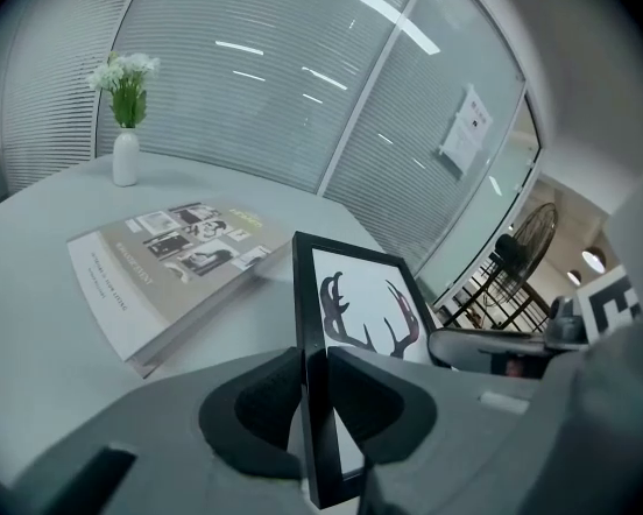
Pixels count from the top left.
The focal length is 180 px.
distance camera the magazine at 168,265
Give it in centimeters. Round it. 13 centimeters
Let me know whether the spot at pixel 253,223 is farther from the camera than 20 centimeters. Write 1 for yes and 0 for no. 1
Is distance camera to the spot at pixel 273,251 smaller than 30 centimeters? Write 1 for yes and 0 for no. 1
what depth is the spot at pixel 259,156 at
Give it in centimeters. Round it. 62 centimeters
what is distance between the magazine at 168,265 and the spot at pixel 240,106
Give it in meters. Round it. 0.68 meters
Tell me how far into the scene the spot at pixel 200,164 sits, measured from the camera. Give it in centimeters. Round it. 53 centimeters
